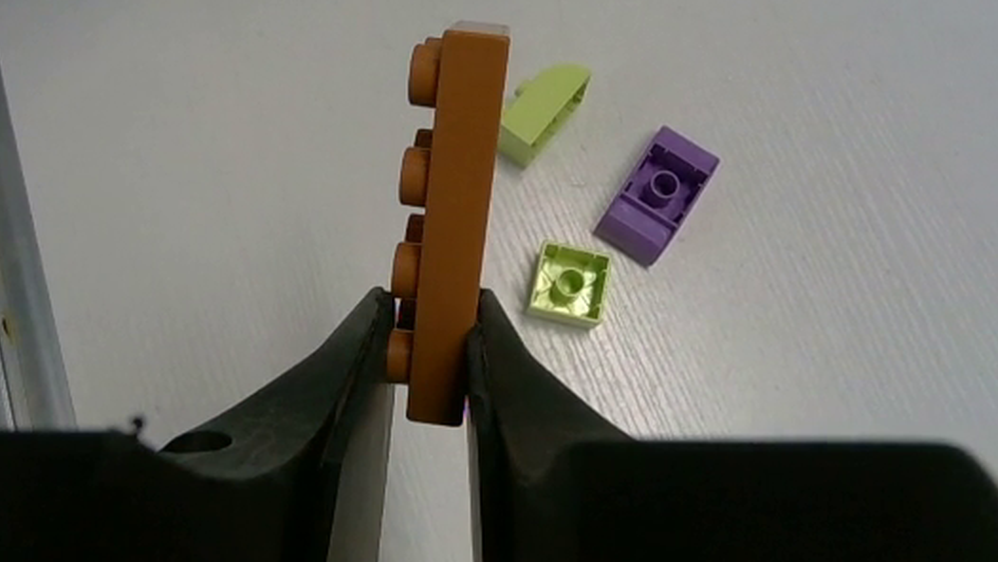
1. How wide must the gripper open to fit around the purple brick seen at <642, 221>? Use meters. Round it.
0.03 m
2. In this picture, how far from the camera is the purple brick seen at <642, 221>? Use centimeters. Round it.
34 cm
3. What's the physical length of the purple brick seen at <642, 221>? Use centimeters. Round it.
6 cm
